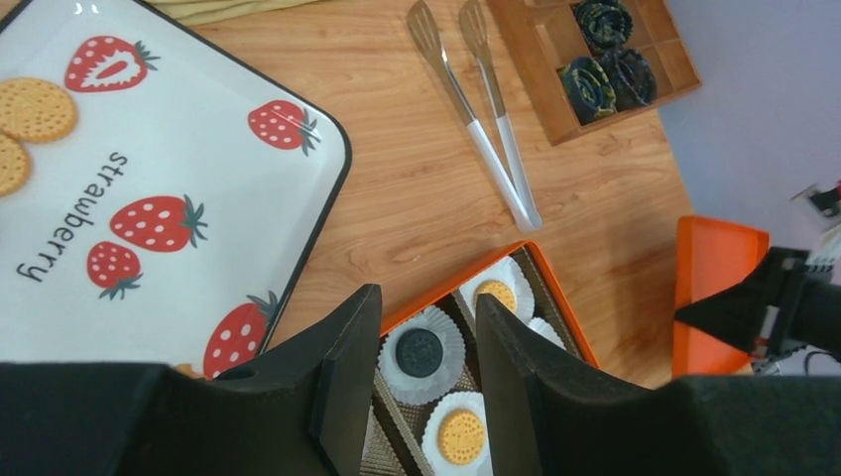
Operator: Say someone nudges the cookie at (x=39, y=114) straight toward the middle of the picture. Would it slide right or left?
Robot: Right
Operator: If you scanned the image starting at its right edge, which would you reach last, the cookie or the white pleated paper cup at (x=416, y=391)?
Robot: The cookie
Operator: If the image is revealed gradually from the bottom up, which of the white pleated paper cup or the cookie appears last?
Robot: The cookie
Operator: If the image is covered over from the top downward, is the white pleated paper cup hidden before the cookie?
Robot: No
